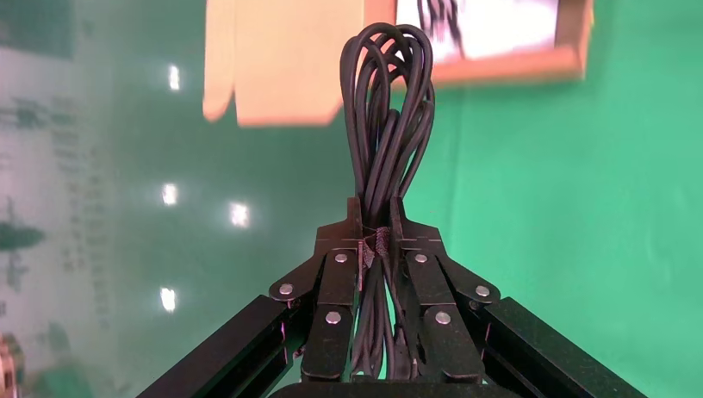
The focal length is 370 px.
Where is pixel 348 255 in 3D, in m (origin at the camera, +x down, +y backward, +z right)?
(0.018, -0.119, -0.001)

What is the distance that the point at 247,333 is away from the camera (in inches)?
3.48

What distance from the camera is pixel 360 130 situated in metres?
0.15

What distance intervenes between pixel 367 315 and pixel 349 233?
0.04 m

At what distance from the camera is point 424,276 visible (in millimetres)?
109

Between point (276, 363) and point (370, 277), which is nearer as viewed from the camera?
point (276, 363)

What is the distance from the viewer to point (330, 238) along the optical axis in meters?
0.13

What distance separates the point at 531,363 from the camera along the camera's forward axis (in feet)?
0.29

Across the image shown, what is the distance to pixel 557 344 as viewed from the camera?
88mm

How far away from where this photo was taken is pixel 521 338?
0.293 feet

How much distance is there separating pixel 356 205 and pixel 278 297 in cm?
6.3

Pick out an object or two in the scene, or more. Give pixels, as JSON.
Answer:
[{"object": "coil", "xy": [388, 121]}]

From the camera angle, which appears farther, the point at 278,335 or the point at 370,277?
the point at 370,277

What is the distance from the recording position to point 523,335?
9.0 centimetres

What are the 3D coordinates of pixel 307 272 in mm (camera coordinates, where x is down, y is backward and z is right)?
(23, -113, -13)

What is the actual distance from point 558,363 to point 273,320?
0.07m
